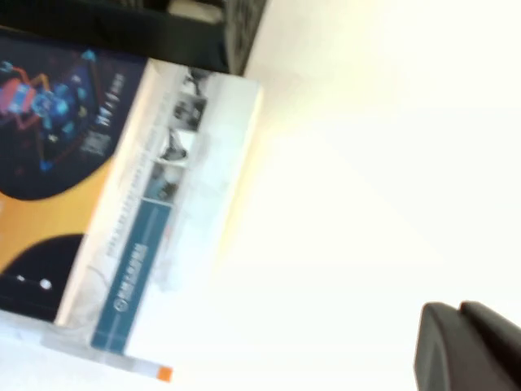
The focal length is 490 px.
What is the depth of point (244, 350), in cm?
32.9
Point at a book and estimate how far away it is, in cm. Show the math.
Location: (149, 243)
Edge pixels: (83, 358), (172, 65)
Size in the image = √((172 − 83)² + (358 − 65)²) = 306 px
Physical size ≈ 19.3 cm
Depth = focal length × physical size / size in the image = 490 × 19.3 / 306 = 30.9 cm
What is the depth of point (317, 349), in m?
0.329
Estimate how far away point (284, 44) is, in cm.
39.5
